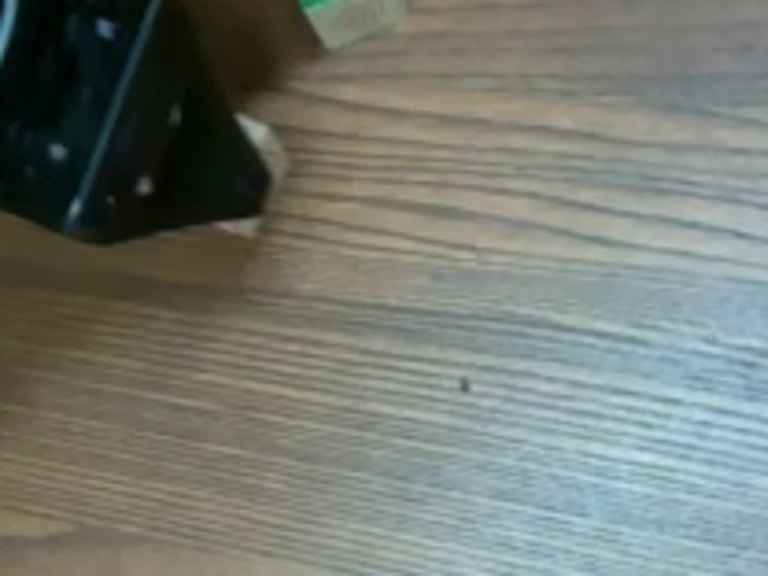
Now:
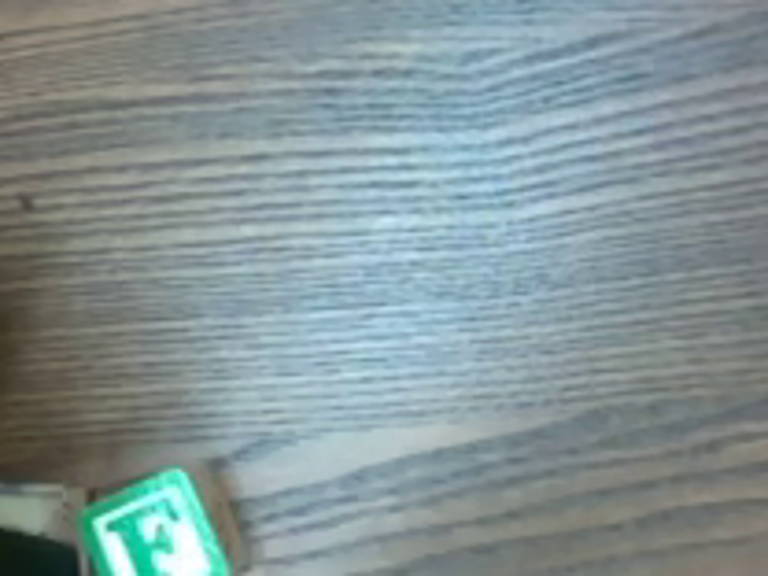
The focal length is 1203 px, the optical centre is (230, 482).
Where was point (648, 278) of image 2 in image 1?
out of view
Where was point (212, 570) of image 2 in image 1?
out of view
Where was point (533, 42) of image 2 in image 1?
out of view
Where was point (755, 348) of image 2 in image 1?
out of view
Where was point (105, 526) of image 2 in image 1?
out of view
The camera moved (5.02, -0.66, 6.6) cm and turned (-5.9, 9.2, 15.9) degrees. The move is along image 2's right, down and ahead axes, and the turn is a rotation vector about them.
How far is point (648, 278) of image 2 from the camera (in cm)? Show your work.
Match in image 1: out of view, so can't triangulate
Estimated depth ≈ 29.1 cm
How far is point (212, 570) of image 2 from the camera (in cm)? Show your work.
Match in image 1: out of view, so can't triangulate
Estimated depth ≈ 28.5 cm
